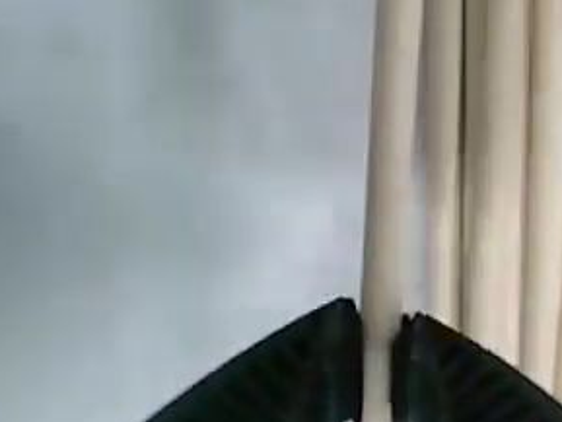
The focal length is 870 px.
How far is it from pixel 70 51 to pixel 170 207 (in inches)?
1.19

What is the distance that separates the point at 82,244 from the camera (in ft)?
0.519

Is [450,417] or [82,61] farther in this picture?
[82,61]

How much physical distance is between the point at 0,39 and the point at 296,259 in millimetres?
60

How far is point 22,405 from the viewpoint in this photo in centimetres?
16.6

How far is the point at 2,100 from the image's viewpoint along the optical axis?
154 mm

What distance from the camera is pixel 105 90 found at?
0.497 ft

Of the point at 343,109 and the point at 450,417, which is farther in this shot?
the point at 343,109

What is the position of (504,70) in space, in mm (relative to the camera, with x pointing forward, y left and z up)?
(134, -35, 22)

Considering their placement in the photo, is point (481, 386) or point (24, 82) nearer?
point (481, 386)

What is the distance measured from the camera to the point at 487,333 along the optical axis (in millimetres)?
144

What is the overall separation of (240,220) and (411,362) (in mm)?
47

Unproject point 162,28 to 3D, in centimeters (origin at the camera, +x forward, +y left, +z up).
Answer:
(14.8, 1.9, 3.0)

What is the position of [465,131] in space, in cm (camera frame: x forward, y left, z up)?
(14.1, -3.0, 1.3)

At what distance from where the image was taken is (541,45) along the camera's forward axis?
0.133 meters

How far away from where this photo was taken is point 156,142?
15.3 centimetres

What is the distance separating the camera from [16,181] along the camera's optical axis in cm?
15.7

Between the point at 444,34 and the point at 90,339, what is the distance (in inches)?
3.21

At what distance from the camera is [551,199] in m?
0.142

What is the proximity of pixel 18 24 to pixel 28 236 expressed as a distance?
36 mm

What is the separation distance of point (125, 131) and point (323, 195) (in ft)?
0.114
